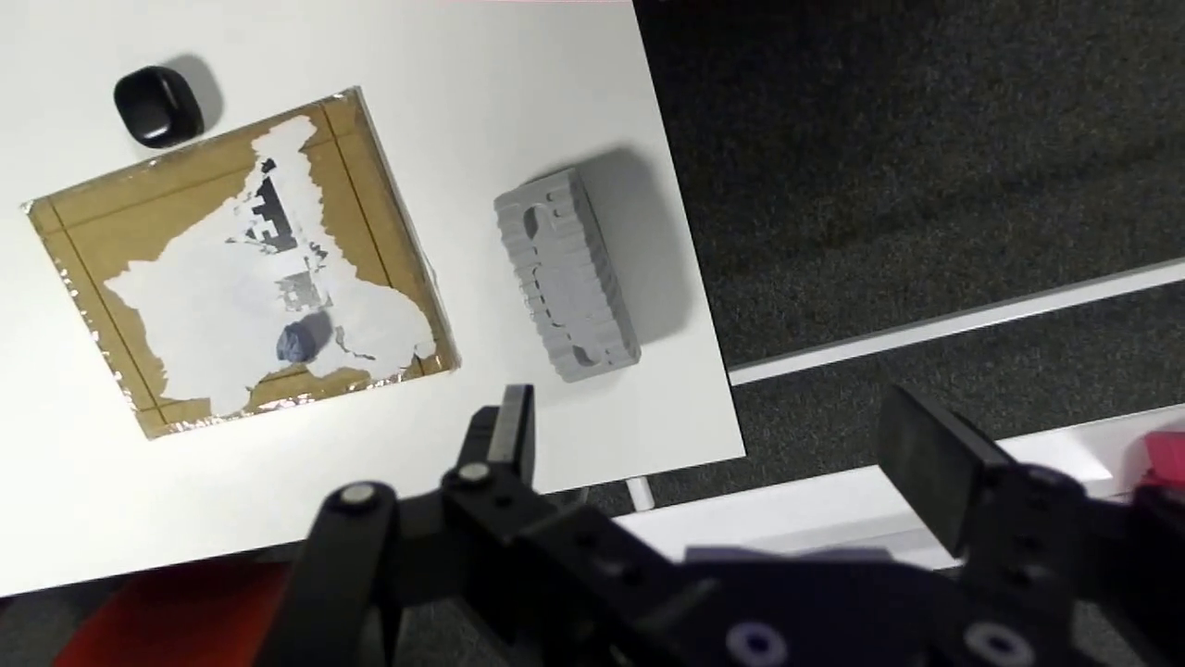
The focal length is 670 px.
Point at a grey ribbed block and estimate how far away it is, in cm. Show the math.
Pixel: (567, 277)
Endpoints: (532, 182), (600, 374)
Size in the image = √((600 − 532)² + (374 − 182)²) = 204 px
Actual size ≈ 12.8 cm
Depth = focal length × actual size ÷ size in the image = 670 × 12.8 ÷ 204 = 42.0 cm
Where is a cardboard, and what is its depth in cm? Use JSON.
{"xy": [236, 279], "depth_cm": 49.5}
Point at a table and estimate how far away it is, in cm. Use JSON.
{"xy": [482, 84], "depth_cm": 43.1}
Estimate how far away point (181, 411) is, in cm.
54.2
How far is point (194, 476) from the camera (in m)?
0.565
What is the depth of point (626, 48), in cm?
41.2
